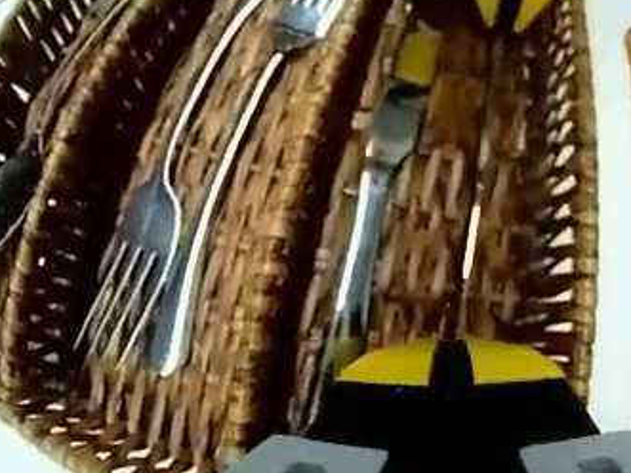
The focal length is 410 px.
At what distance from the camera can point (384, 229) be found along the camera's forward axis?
0.14 metres

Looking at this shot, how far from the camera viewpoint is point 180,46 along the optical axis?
0.16 metres

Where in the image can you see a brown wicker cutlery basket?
[65,14]

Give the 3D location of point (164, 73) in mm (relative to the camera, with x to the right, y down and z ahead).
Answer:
(-68, -64, 155)

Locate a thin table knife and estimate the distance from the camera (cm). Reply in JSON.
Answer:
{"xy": [473, 216], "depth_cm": 13.6}

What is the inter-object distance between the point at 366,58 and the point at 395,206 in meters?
0.06

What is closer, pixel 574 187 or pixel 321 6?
pixel 574 187

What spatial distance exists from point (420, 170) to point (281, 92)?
0.06 m

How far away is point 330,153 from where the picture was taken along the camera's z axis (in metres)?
0.13

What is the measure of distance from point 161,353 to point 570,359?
0.432 ft

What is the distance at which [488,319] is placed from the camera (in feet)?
0.42

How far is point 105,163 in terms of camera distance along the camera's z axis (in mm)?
137

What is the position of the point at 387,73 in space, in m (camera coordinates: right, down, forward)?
(0.027, -0.065, 0.151)

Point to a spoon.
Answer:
(6, 199)

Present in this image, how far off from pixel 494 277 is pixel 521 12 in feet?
0.35

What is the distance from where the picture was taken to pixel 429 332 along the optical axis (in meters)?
0.13

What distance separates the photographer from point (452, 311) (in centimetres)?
13.0

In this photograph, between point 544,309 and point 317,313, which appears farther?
point 317,313

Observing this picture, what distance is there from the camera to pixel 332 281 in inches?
5.35

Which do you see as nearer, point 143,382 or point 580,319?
point 580,319
